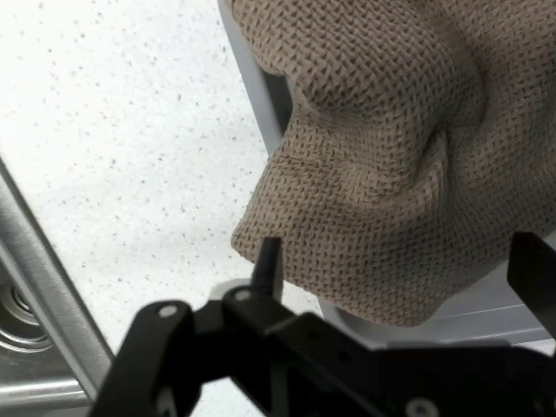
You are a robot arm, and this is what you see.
**Farther one, the spot at pixel 43,314 or the brown cloth at pixel 405,174? Use a full sentence.**
Of the spot at pixel 43,314 and the brown cloth at pixel 405,174, the one with the larger depth is the spot at pixel 43,314.

**Could you estimate how far the spot at pixel 379,180 is from the camera? (in meters) Round it. Use a full sentence.**
The spot at pixel 379,180 appears at a camera distance of 0.20 m.

**ok so the spot at pixel 259,153 and the spot at pixel 180,314, which one is further away from the camera in this shot
Use a full sentence.**
In terms of distance to the camera, between the spot at pixel 259,153 and the spot at pixel 180,314 the larger belongs to the spot at pixel 259,153.

**Quick one: the spot at pixel 62,303 or the spot at pixel 394,398, which is farther out from the camera? Use a full sentence.**
Of the pair the spot at pixel 394,398 and the spot at pixel 62,303, the one farther out is the spot at pixel 62,303.

**How far is the spot at pixel 62,303 away from the brown cloth at pixel 405,174? (in meters) Round it. Use a full sentence.**
Measured in 3D, the distance from the spot at pixel 62,303 to the brown cloth at pixel 405,174 is 0.29 m.

**The spot at pixel 237,236 is how far from the camera? (in meters) Round it. Use a full sentence.**
The z-distance from the camera to the spot at pixel 237,236 is 0.23 m.

**Distance from the spot at pixel 43,314 to the spot at pixel 394,398? (in meters) Round it. Use a full sentence.**
The direct distance between the spot at pixel 394,398 and the spot at pixel 43,314 works out to 0.36 m.

